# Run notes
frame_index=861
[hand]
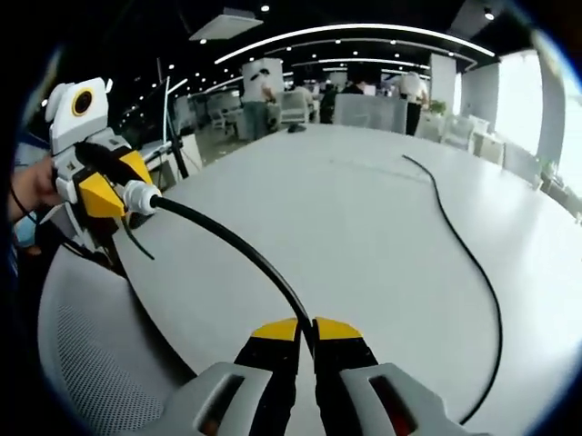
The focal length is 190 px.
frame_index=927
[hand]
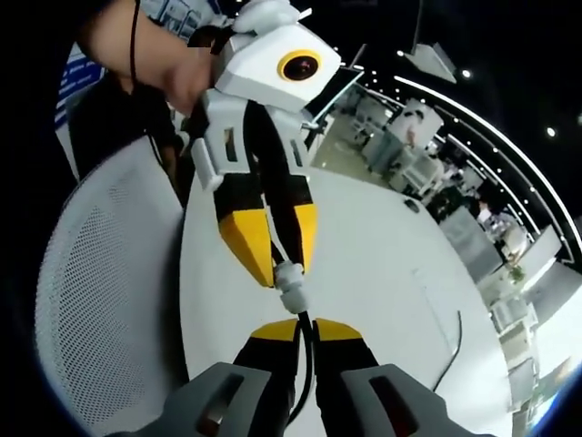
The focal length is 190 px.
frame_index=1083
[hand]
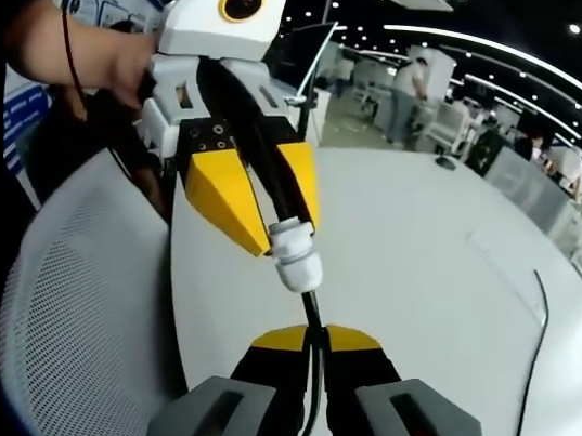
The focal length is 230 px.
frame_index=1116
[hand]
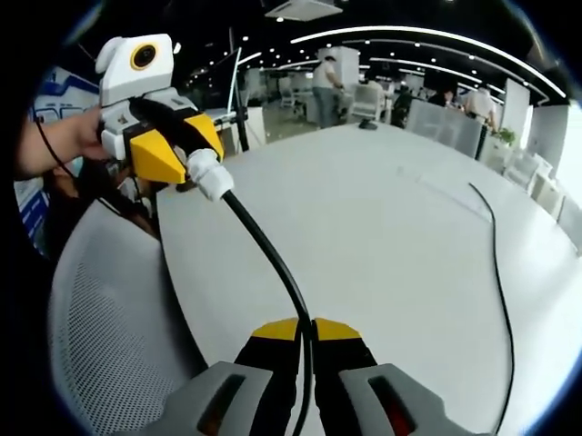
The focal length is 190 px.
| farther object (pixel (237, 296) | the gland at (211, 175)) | pixel (237, 296) |
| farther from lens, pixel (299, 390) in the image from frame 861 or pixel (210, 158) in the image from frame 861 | pixel (210, 158) in the image from frame 861 |
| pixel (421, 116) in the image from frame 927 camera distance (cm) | 341.1 |
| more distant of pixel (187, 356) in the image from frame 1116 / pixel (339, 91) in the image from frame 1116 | pixel (339, 91) in the image from frame 1116 |
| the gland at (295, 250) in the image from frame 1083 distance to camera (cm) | 9.4 |
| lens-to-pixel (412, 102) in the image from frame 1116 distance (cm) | 80.0 |
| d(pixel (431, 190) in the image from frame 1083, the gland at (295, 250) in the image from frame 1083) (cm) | 62.3 |
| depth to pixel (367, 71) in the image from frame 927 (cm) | 381.9 |
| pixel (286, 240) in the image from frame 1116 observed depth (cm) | 30.0 |
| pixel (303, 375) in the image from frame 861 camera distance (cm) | 14.9 |
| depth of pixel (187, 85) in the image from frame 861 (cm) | 348.4 |
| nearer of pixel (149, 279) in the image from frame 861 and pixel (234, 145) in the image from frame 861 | pixel (149, 279) in the image from frame 861 |
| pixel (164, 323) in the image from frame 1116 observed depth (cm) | 19.1 |
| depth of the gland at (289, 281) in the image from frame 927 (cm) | 10.8 |
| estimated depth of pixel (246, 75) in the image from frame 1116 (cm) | 379.4 |
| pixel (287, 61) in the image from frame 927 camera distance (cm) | 9.0 |
